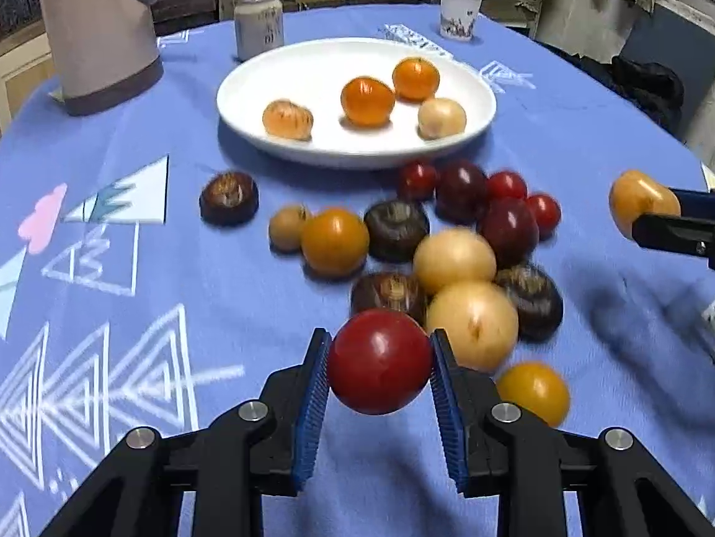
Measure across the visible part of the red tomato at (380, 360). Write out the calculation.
True span ~ 3.1 cm
Opposite edges: (371, 415), (389, 310)
Apparent span = sqrt((389 - 371)**2 + (415 - 310)**2) = 107 px
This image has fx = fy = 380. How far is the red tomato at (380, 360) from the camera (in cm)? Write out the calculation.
Depth = focal length * true span / apparent span = 380 * 3.1 / 107 = 11.0 cm
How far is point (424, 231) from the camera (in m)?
0.227
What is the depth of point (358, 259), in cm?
21.0
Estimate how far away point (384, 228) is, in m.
0.222
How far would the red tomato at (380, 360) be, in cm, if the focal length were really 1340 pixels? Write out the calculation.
Depth = focal length * true span / apparent span = 1340 * 3.1 / 107 = 38.8 cm
